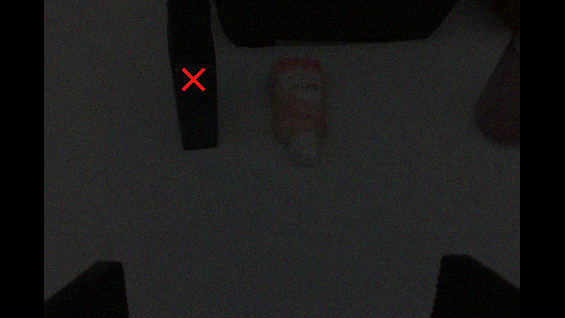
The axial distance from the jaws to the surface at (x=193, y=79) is 26.6 centimetres.
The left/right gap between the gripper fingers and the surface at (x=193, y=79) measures 5.9 centimetres left.
